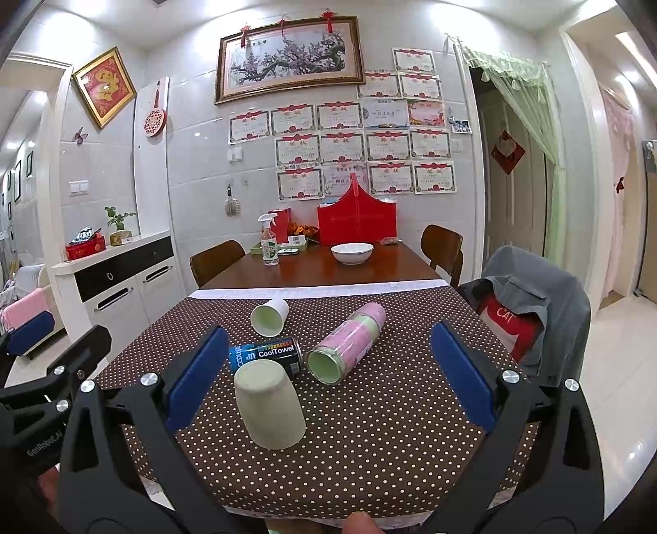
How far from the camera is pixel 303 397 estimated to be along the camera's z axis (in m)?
0.340

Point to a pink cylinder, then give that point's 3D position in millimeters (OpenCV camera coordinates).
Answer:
[349, 341], at (31, 137, 380)

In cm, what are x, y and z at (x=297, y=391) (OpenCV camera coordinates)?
(-5.0, 21.5, 35.3)

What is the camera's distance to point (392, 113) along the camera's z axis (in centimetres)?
134.0

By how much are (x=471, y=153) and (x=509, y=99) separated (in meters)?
0.597

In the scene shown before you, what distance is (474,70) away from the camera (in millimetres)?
1222

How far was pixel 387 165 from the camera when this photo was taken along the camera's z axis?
4.672ft

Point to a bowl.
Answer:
(352, 252)

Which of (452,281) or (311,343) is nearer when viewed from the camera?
(311,343)

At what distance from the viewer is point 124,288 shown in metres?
1.070

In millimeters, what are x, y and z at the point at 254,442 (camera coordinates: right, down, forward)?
(-98, 245, 251)

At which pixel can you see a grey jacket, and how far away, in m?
[530, 300], 0.549 m

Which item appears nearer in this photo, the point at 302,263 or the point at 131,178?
the point at 302,263

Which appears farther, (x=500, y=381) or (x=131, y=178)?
(x=131, y=178)

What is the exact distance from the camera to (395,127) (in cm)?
136.4

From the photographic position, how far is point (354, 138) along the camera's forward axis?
4.577 ft

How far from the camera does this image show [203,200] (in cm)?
152.9

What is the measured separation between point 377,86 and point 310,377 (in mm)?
1568

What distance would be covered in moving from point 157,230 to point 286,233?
104.8 cm

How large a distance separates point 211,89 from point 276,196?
3.055ft
